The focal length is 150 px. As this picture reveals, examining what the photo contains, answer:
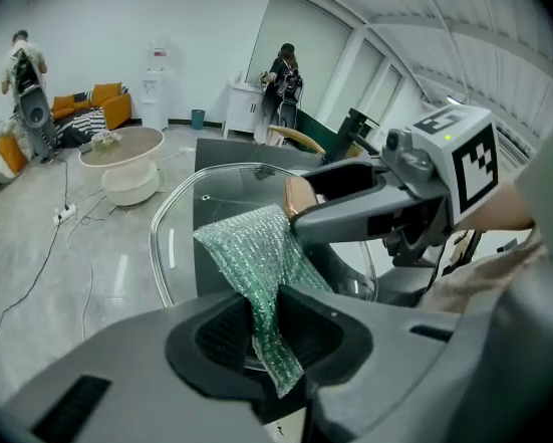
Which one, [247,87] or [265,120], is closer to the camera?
[247,87]

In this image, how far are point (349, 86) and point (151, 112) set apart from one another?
12.015 ft

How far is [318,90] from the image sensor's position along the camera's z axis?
2339 mm

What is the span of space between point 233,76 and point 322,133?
1724 millimetres

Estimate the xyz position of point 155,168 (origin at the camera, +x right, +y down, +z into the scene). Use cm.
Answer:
(-94.6, -41.2, 93.6)

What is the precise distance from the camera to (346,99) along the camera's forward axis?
2579mm

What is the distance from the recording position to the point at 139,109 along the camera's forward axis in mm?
1482

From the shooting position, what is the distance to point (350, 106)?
8.940 feet

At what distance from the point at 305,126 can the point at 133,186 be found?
2.594 meters

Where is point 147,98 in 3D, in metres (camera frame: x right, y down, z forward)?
(-1.712, -1.641, 1.244)

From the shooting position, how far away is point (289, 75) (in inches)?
55.24

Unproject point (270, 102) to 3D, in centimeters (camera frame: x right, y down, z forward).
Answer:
(-5.9, -162.5, 174.4)

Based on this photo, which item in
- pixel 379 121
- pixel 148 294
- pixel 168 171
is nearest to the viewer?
pixel 148 294

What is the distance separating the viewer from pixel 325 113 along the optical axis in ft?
8.696

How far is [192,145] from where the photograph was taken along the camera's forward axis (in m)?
1.657

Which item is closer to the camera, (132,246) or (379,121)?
(132,246)

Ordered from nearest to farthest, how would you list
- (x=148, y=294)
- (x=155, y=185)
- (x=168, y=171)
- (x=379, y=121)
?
(x=148, y=294) < (x=155, y=185) < (x=168, y=171) < (x=379, y=121)

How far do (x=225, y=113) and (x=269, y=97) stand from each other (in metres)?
0.892

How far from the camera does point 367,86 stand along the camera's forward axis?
239.8 centimetres

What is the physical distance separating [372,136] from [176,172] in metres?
4.554

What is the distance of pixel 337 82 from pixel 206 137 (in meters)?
2.672

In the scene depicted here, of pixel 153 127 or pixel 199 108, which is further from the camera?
pixel 199 108

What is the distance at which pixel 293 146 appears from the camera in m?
2.685
